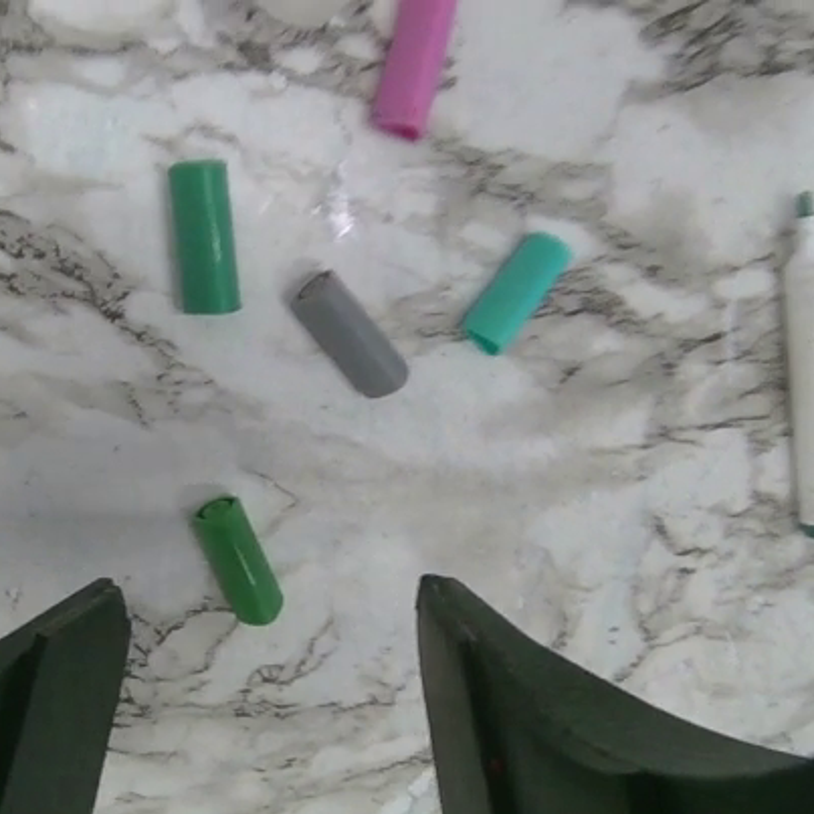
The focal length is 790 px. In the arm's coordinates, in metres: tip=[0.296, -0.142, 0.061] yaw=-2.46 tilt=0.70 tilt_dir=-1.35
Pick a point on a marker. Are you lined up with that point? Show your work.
Marker: pixel (810, 291)
Going straight down, the gripper lands at: (218, 536)
Gap right in the image: about 0.178 m
Gap up in the image: about 0.055 m
Image right, in the arm's axes = (cos(yaw), sin(yaw)) = (cos(-2.46), sin(-2.46)) = (-0.777, -0.630)
Image up, in the arm's axes = (-sin(yaw), cos(yaw)) = (0.630, -0.777)
Move = gap right * image right + gap up * image up = 0.178 * (-0.777, -0.630) + 0.055 * (0.630, -0.777) = (-0.104, -0.155) m
New position = tip + move = (0.296, -0.142) + (-0.104, -0.155) = (0.192, -0.297) m
Distance to move = sqrt((-0.104)^2 + (-0.155)^2) = 0.187 m
Lined up (within 0.02 m)? 0.187 >= 0.02, so no
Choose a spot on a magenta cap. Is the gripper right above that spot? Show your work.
Magenta cap: pixel (419, 81)
Going straight down, the gripper lands at: (218, 536)
Gap right in the image: about 0.045 m
Gap up in the image: about 0.099 m
Image right, in the arm's axes = (cos(yaw), sin(yaw)) = (cos(-2.46), sin(-2.46)) = (-0.777, -0.630)
Image up, in the arm's axes = (-sin(yaw), cos(yaw)) = (0.630, -0.777)
Move = gap right * image right + gap up * image up = 0.045 * (-0.777, -0.630) + 0.099 * (0.630, -0.777) = (0.027, -0.105) m
New position = tip + move = (0.296, -0.142) + (0.027, -0.105) = (0.323, -0.247) m
Distance to move = sqrt(0.027^2 + (-0.105)^2) = 0.108 m
Lined up (within 0.02 m)? 0.108 >= 0.02, so no
